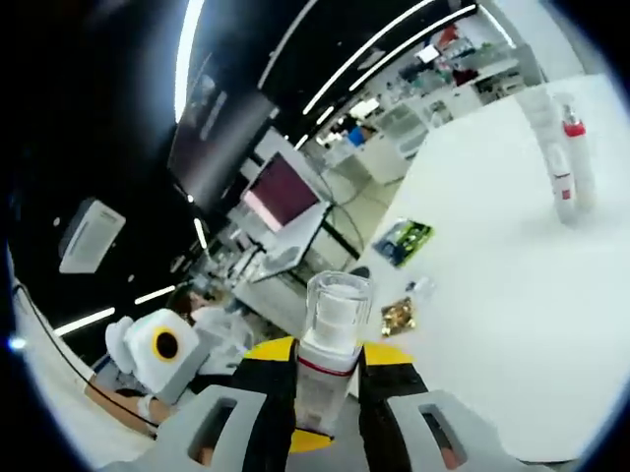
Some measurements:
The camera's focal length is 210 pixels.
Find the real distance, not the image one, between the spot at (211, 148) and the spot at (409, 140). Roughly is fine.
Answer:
6 feet
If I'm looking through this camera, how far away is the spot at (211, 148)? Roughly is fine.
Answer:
2 feet
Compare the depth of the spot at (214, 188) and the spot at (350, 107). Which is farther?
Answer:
The spot at (350, 107)
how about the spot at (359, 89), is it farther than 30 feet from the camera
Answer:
Nope
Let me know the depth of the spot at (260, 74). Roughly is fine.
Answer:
7 feet
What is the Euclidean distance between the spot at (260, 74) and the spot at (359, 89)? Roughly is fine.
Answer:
10 feet
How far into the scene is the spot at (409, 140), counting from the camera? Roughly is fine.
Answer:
6 feet
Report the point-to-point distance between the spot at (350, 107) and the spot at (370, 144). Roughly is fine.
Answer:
10 feet
